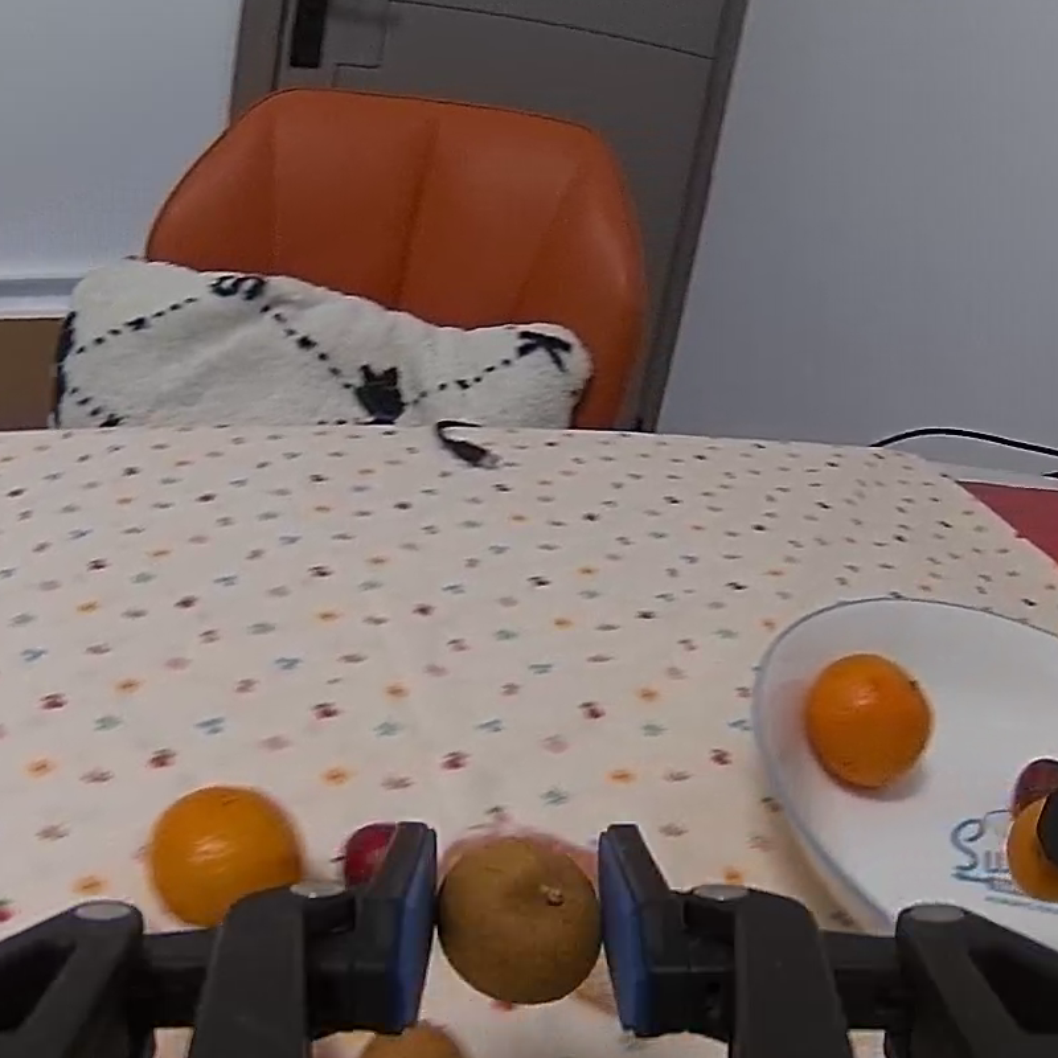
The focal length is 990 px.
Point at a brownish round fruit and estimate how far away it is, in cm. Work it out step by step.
Pixel: (515, 903)
Opposite edges: (519, 839), (519, 1003)
Size in pixels = 1003 - 839 = 164 px
Actual size: about 2.3 cm
Distance = focal length * actual size / size in pixels = 990 * 2.3 / 164 = 13.9 cm
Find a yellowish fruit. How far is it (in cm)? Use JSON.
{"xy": [220, 844], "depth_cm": 21.3}
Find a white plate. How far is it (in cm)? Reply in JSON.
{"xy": [1013, 694], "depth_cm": 34.6}
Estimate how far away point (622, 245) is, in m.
0.848
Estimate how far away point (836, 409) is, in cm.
144.8
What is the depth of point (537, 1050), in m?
0.215
